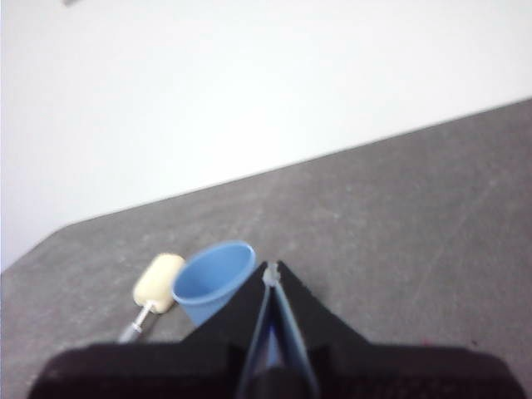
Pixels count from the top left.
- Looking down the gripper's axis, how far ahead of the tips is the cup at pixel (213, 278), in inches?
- About 8.2 inches, forward only.
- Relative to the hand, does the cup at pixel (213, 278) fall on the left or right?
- For the cup at pixel (213, 278), it's left.
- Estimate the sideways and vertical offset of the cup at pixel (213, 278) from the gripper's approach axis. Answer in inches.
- It's 2.3 inches left and 5.6 inches down.
